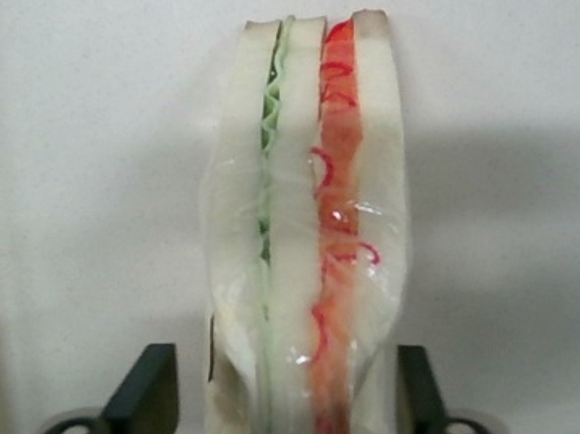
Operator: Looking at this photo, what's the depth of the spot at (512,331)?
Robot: Estimated at 22 cm.
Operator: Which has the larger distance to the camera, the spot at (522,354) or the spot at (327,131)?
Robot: The spot at (522,354) is the farther one.
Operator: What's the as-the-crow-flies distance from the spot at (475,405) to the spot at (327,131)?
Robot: It comes to 13 cm.
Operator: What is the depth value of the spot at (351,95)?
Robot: Around 17 cm.
